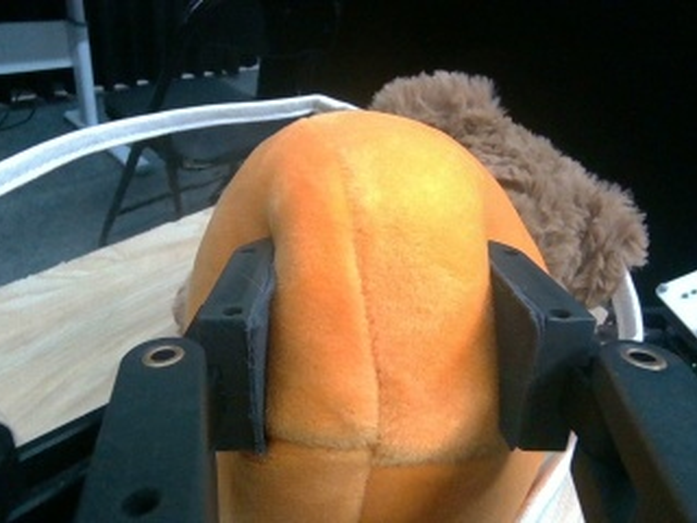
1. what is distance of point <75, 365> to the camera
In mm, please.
Looks like 342mm.
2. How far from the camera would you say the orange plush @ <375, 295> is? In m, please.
It's roughly 0.085m from the lens.
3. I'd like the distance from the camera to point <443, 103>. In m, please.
Looks like 0.217m.
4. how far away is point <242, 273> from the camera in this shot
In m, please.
0.087m from the camera.
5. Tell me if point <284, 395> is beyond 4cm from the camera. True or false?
true
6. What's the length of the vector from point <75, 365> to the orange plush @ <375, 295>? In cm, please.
Around 33.9cm.
